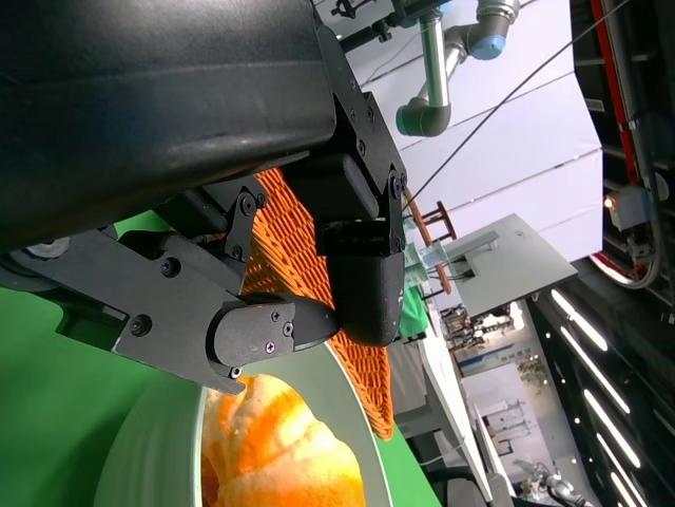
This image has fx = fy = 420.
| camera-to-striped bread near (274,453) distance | 0.16 meters |
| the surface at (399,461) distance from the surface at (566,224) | 1.72 meters |
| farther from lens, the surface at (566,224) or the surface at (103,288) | the surface at (566,224) |
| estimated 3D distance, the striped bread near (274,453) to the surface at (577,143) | 1.99 meters |
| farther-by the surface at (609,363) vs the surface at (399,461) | 3.89 meters |
